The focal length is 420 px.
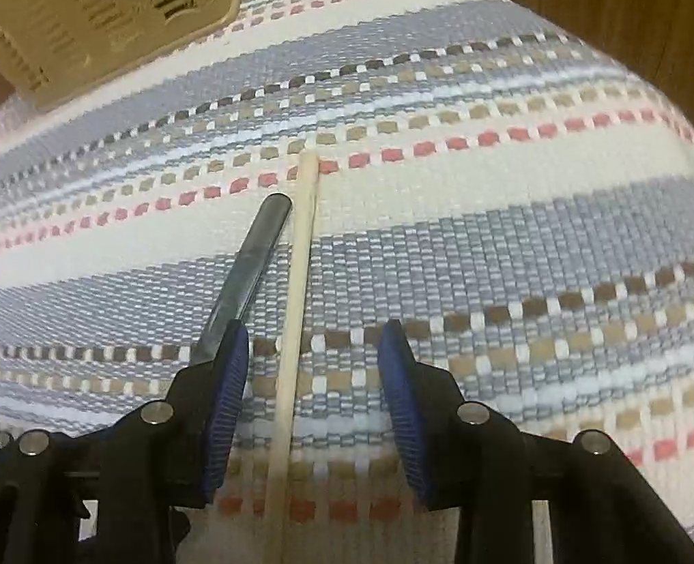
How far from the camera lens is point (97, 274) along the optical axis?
17.4cm

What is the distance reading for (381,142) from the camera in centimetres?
16.5

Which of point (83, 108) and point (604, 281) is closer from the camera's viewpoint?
point (604, 281)

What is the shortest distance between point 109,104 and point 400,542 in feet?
0.939

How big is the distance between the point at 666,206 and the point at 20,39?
1.238 ft

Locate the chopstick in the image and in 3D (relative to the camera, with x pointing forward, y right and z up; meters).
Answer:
(293, 307), at (0.145, -0.018, -0.009)

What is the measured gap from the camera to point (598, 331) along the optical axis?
0.397 feet

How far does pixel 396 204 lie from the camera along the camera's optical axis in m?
0.154

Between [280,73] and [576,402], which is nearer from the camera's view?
[576,402]

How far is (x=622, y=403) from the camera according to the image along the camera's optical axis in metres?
0.111

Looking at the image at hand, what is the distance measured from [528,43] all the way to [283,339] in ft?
0.584

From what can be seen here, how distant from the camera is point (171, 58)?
0.227 m

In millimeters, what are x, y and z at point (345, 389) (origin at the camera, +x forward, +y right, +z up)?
(134, 0, -35)

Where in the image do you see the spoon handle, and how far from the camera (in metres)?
(249, 260), 0.157 metres

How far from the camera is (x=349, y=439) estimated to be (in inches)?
5.01

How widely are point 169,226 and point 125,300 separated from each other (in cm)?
3.9

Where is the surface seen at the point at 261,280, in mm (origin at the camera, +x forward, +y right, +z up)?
(154, -32, 0)

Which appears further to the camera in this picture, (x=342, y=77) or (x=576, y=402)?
(x=342, y=77)

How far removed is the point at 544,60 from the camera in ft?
0.536
